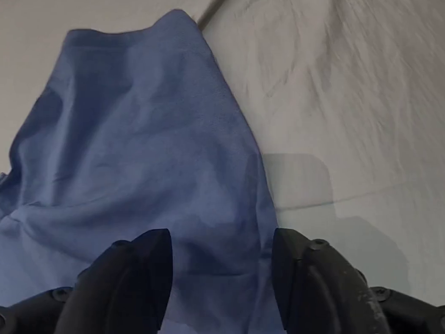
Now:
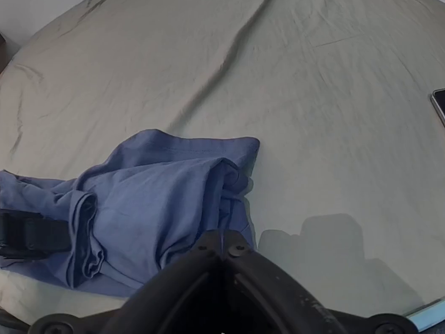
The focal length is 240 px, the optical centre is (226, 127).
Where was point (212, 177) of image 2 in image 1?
moved
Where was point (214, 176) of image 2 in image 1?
moved
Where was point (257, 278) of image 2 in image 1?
on the gripper
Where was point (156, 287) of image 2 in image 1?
on the gripper
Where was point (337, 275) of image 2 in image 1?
out of view
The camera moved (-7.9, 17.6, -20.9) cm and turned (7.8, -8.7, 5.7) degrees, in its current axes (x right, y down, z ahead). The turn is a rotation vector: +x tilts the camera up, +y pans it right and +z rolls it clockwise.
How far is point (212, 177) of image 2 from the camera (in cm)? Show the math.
Same point in image 1: it moved, so can't triangulate
Estimated depth ≈ 20.3 cm
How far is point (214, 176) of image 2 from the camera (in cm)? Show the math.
Same point in image 1: it moved, so can't triangulate
Estimated depth ≈ 20.4 cm
